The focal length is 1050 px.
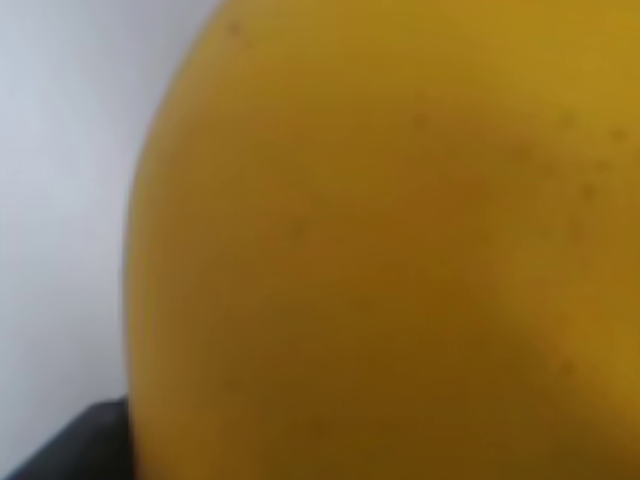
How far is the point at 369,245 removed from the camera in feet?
0.302

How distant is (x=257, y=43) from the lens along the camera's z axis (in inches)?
3.91

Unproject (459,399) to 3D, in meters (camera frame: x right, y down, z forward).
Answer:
(0.012, 0.014, 0.092)

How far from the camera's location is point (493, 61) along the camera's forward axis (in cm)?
9.6

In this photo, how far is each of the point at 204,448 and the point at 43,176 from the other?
0.070 metres

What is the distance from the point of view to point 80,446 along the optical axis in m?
0.108

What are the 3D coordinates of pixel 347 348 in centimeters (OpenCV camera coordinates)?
(0.2, 0.9, 9.2)

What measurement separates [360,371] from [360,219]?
0.043 feet

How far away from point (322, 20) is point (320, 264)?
0.023 metres

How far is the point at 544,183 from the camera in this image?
0.095 metres

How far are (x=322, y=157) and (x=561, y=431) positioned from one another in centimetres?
3.3

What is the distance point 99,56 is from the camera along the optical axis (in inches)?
6.08

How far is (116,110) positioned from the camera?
0.155 metres

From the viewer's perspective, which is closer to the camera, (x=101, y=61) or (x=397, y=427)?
(x=397, y=427)

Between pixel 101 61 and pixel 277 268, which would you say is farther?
pixel 101 61

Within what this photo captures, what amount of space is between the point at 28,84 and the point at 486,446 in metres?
0.093

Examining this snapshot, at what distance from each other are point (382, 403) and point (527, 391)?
13 millimetres

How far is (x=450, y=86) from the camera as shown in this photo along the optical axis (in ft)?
0.309

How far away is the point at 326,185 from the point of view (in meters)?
0.093

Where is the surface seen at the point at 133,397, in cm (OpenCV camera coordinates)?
(-1.8, 1.5, 10.6)

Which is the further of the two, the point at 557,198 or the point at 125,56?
the point at 125,56
